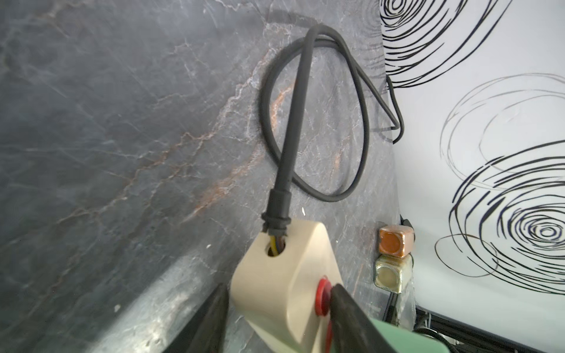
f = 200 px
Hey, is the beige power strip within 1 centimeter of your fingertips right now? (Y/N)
N

